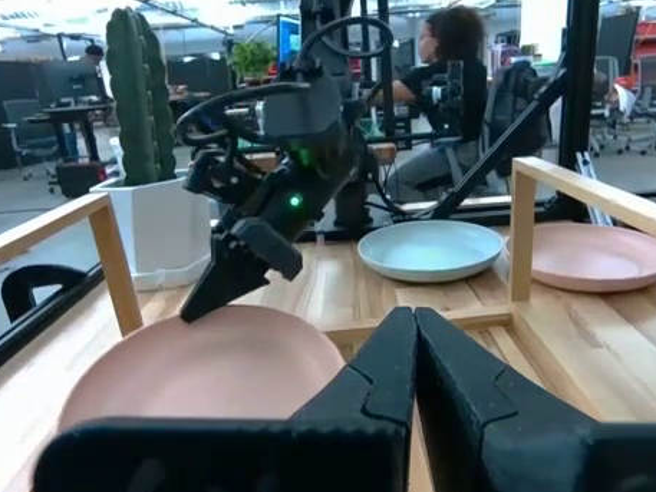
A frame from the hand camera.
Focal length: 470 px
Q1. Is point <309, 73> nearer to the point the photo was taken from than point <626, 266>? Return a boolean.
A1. True

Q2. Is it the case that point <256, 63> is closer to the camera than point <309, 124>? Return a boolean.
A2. False

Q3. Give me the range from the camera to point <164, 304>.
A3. 598 mm.

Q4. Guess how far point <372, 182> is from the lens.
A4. 755 mm.

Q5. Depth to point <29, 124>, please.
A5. 4545 mm.

